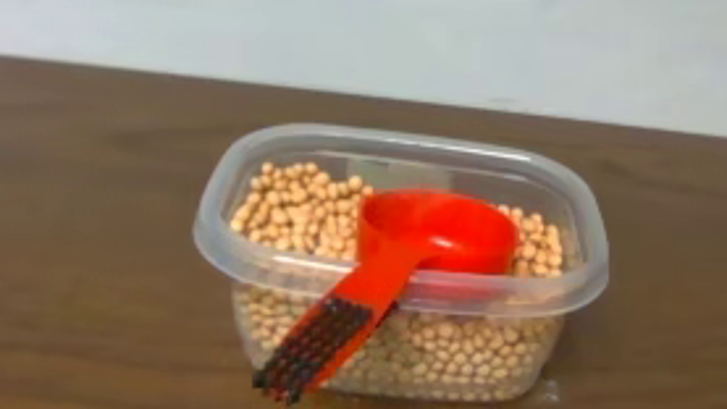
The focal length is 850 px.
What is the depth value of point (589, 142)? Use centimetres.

Approx. 58.4 cm.

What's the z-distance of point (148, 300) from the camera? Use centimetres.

Approx. 39.7 cm.

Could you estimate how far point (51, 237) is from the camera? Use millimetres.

Approx. 439 mm.

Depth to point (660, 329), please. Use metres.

Approx. 0.396 m.

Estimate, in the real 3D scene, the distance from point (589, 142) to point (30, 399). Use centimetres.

Approx. 39.1 cm.

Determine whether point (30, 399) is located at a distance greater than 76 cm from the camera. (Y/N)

N.

